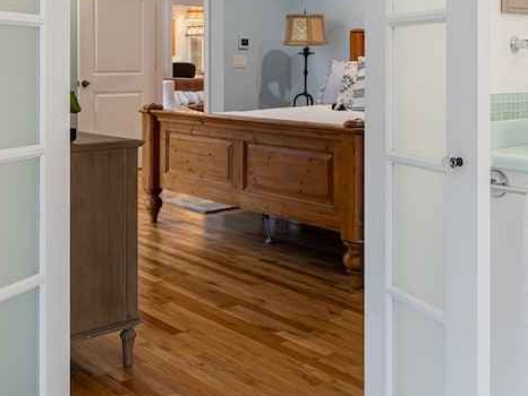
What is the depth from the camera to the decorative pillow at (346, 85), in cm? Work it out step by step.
Opposite edges: (355, 61), (341, 109)
Actual size across the view ≈ 37.8 cm
Size in the image = sqrt((355 - 341)^2 + (109 - 61)^2) = 50 px
Focal length ≈ 720 px
Depth = focal length * actual size / size in the image = 720 * 37.8 / 50 = 544.3 cm
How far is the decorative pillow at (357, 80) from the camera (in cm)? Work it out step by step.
Opposite edges: (360, 57), (359, 110)
Actual size across the view ≈ 36.2 cm
Size in the image = sqrt((360 - 359)^2 + (110 - 57)^2) = 53 px
Depth = focal length * actual size / size in the image = 720 * 36.2 / 53 = 491.8 cm
